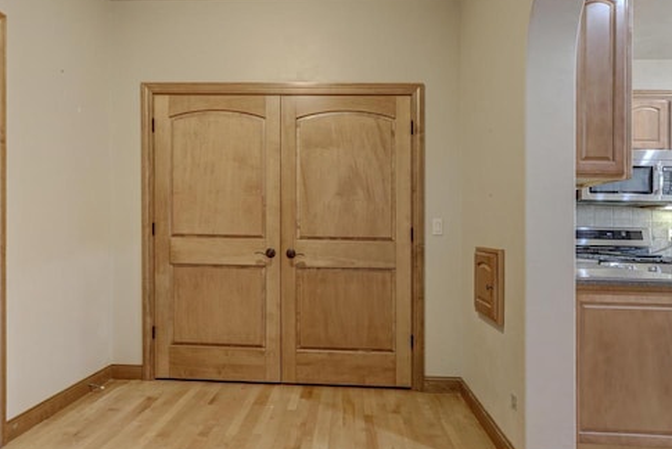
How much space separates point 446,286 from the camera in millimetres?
3583

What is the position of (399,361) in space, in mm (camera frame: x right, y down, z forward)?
(451, 968, 3572)

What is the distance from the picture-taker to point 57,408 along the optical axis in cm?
299

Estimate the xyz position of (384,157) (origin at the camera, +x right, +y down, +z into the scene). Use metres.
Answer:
(0.34, -0.48, 3.61)

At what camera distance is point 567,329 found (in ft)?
7.18

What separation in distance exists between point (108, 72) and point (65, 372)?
210 centimetres

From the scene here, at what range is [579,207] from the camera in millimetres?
4782

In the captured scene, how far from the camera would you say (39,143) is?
9.39 ft

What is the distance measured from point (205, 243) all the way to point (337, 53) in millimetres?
1662

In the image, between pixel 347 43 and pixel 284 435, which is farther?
pixel 347 43

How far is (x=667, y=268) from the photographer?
13.9 feet

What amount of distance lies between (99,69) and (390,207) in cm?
227

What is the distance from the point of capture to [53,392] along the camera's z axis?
9.71 ft

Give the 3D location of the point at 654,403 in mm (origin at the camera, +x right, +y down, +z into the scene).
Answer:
(1431, 807, 2276)

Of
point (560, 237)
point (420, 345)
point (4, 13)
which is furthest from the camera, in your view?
point (420, 345)

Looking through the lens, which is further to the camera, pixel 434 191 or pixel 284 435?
pixel 434 191

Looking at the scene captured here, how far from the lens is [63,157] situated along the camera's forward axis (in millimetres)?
3098

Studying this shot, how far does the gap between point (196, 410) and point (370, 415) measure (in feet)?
3.49

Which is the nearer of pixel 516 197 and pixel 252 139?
pixel 516 197

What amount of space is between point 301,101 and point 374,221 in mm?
1005

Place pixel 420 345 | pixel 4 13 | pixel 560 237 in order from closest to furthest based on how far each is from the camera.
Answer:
1. pixel 560 237
2. pixel 4 13
3. pixel 420 345

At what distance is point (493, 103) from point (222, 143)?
1.90 meters

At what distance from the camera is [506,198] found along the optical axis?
253cm
